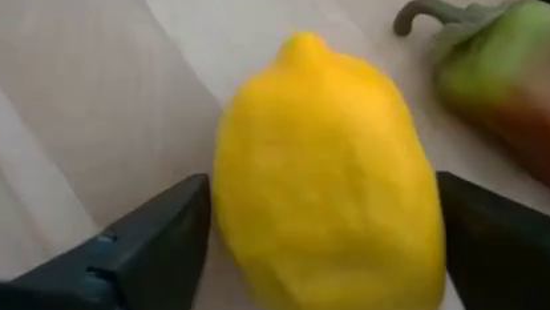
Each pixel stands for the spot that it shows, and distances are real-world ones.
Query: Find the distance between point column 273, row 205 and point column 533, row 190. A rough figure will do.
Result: approx 8 cm
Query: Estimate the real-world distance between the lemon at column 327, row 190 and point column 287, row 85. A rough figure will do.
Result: Around 2 cm, point to point.
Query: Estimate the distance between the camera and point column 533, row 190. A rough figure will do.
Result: The depth is 12 cm.
